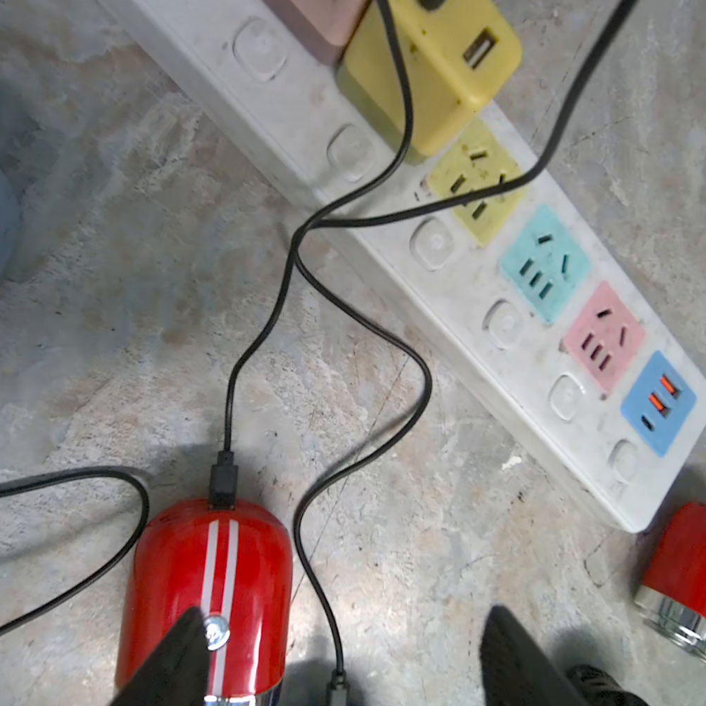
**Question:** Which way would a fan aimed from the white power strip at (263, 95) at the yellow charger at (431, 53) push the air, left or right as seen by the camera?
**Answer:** Right

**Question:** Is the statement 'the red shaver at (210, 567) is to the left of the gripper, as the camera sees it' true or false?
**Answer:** True

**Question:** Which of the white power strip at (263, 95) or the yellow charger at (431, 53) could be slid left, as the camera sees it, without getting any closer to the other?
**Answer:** The white power strip

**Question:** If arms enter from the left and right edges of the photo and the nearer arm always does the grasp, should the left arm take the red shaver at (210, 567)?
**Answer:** Yes

